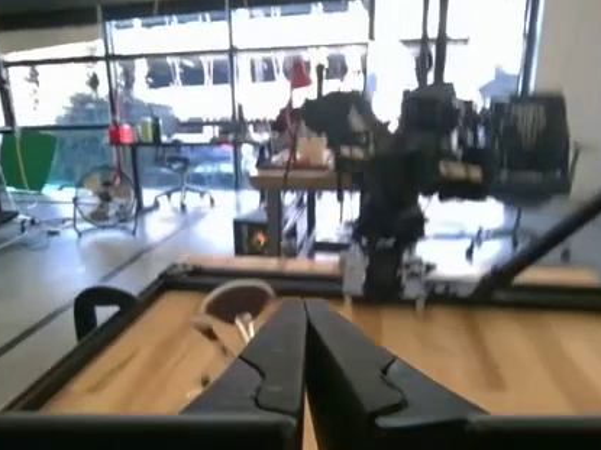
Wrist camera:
Point column 39, row 162 has a depth from the camera of 4.5 m.
Looking at point column 25, row 38 and point column 516, row 440, the one further back is point column 25, row 38.
From point column 516, row 440 to point column 197, row 23 it is 4.6 m.
The straight-line distance between point column 39, row 162 and point column 454, row 332 is 4.8 m.
The distance from the camera to point column 454, row 332 is 0.6 m.
